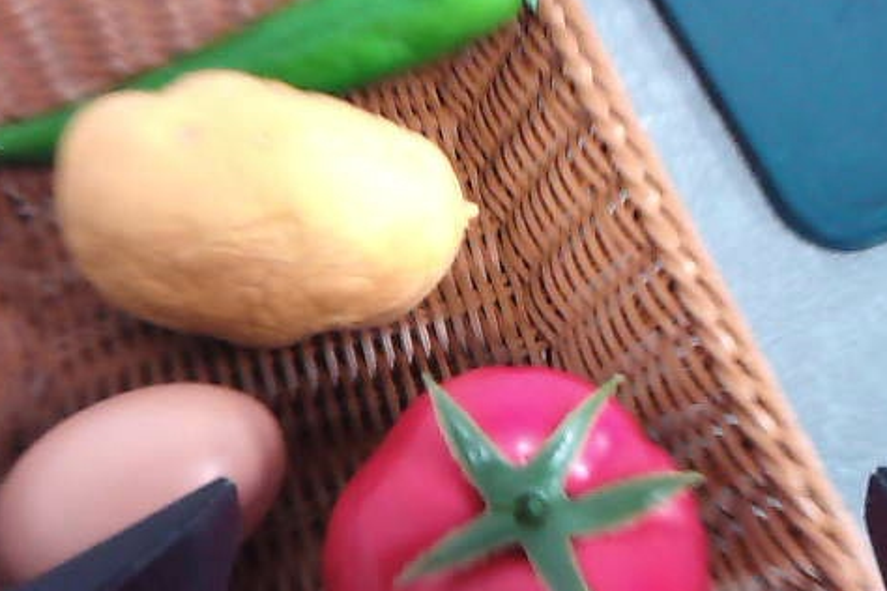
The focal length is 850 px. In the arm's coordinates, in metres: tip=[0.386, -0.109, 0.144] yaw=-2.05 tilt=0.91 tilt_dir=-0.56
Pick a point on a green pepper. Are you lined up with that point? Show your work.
Green pepper: at (320, 32)
Going straight down, the gripper lands at: (542, 555)
Error right in the picture ≈ -0.061 m
Error up in the picture ≈ 0.146 m
Picture right, in the arm's axes = (cos(yaw), sin(yaw)) = (cos(-2.05), sin(-2.05)) = (-0.461, -0.887)
Picture up, in the arm's axes = (-sin(yaw), cos(yaw)) = (0.887, -0.461)
Move = error right × picture right + error up × picture up = -0.061 × (-0.461, -0.887) + 0.146 × (0.887, -0.461) = (0.158, -0.013) m
Target = tip + move = (0.386, -0.109) + (0.158, -0.013) = (0.544, -0.122) m
Length of the move = √(0.158² + (-0.013)²) = 0.159 m
Lined up (within 0.02 m)? 0.159 ≥ 0.02, so no
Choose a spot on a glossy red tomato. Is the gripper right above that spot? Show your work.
Glossy red tomato: at (519, 575)
Going straight down, the gripper lands at: (542, 555)
Error right in the picture ≈ -0.004 m
Error up in the picture ≈ -0.003 m
Picture right, in the arm's axes = (cos(yaw), sin(yaw)) = (cos(-2.05), sin(-2.05)) = (-0.461, -0.887)
Picture up, in the arm's axes = (-sin(yaw), cos(yaw)) = (0.887, -0.461)
Move = error right × picture right + error up × picture up = -0.004 × (-0.461, -0.887) + (-0.003) × (0.887, -0.461) = (-0.001, 0.005) m
Target = tip + move = (0.386, -0.109) + (-0.001, 0.005) = (0.385, -0.104) m
Length of the move = √((-0.001)² + 0.005²) = 0.005 m
Lined up (within 0.02 m)? 0.005 < 0.02, so yes
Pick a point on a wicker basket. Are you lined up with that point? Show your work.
Wicker basket: at (618, 253)
Going straight down, the gripper lands at: (542, 555)
Error right in the picture ≈ 0.021 m
Error up in the picture ≈ 0.084 m
Picture right, in the arm's axes = (cos(yaw), sin(yaw)) = (cos(-2.05), sin(-2.05)) = (-0.461, -0.887)
Picture up, in the arm's axes = (-sin(yaw), cos(yaw)) = (0.887, -0.461)
Move = error right × picture right + error up × picture up = 0.021 × (-0.461, -0.887) + 0.084 × (0.887, -0.461) = (0.065, -0.057) m
Target = tip + move = (0.386, -0.109) + (0.065, -0.057) = (0.451, -0.166) m
Length of the move = √(0.065² + (-0.057)²) = 0.086 m
Lined up (within 0.02 m)? 0.086 ≥ 0.02, so no
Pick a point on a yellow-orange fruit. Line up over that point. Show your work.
Yellow-orange fruit: at (251, 208)
Going straight down, the gripper lands at: (542, 555)
Error right in the picture ≈ -0.065 m
Error up in the picture ≈ 0.075 m
Picture right, in the arm's axes = (cos(yaw), sin(yaw)) = (cos(-2.05), sin(-2.05)) = (-0.461, -0.887)
Picture up, in the arm's axes = (-sin(yaw), cos(yaw)) = (0.887, -0.461)
Move = error right × picture right + error up × picture up = -0.065 × (-0.461, -0.887) + 0.075 × (0.887, -0.461) = (0.096, 0.023) m
Target = tip + move = (0.386, -0.109) + (0.096, 0.023) = (0.482, -0.086) m
Length of the move = √(0.096² + 0.023²) = 0.099 m
Lined up before the move (within 0.02 m)? 0.099 ≥ 0.02, so no
